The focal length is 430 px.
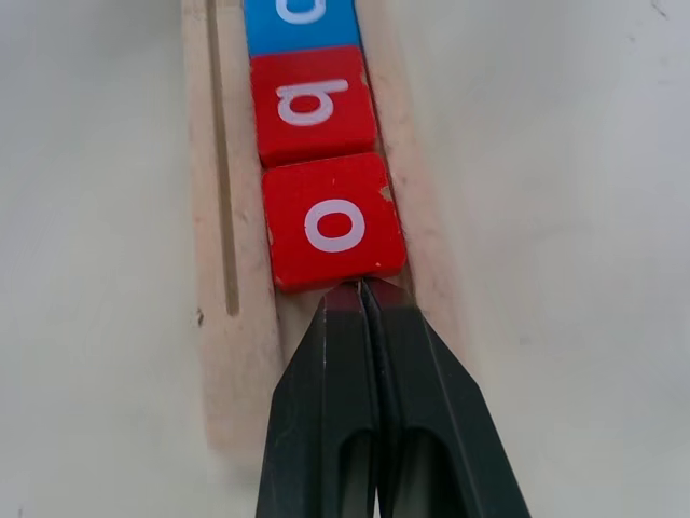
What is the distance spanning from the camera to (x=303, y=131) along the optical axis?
4.10 inches

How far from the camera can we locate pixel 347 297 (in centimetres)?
8.6

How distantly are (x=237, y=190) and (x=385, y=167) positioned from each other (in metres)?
0.04

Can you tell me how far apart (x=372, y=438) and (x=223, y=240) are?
2.41 inches

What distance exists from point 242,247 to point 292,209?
15 millimetres

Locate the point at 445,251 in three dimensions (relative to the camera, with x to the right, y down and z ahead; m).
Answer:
(0.026, -0.002, 0.104)

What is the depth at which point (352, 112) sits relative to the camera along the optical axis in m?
0.10

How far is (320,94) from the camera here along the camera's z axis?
10.7 centimetres

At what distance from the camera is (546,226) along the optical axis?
121mm

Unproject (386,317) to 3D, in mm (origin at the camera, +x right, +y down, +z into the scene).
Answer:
(8, 10, 75)

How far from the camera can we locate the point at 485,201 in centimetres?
12.2

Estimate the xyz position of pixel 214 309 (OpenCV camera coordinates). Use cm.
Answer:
(-2.8, 1.1, 9.6)

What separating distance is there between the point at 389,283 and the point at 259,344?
0.103ft

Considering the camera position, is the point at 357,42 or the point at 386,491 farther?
the point at 357,42

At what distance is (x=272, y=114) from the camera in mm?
105

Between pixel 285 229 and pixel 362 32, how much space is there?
6.4 centimetres

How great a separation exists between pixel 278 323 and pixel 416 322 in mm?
34

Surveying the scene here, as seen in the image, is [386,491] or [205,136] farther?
[205,136]

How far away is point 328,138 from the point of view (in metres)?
0.10

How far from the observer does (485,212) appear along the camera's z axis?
12.1cm
